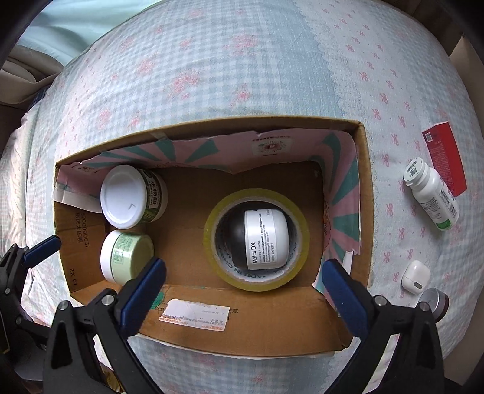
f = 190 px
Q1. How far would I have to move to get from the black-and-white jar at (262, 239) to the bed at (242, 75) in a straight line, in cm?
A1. 19.4

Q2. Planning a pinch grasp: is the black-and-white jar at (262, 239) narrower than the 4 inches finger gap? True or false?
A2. True

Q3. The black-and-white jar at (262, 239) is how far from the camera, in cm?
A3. 14.5

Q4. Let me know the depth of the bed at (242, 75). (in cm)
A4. 18.9

